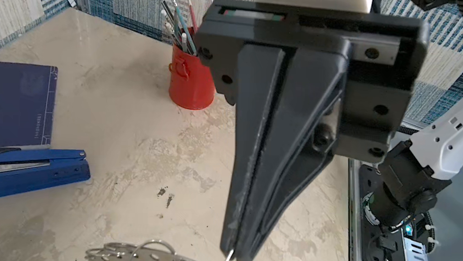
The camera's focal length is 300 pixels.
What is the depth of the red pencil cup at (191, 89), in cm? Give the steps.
True size ≈ 10.6 cm
Opposite edges: (191, 55), (191, 109)
Size in pixels = 109 − 55 = 54 px
Depth = focal length × true size / size in pixels = 300 × 10.6 / 54 = 58.9 cm
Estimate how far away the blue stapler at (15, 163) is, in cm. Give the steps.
True size ≈ 6.1 cm
Opposite edges: (12, 147), (21, 192)
Size in pixels = √((21 − 12)² + (192 − 147)²) = 46 px
Depth = focal length × true size / size in pixels = 300 × 6.1 / 46 = 39.8 cm
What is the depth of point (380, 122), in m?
0.151
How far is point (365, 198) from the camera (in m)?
0.555
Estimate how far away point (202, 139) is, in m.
0.563
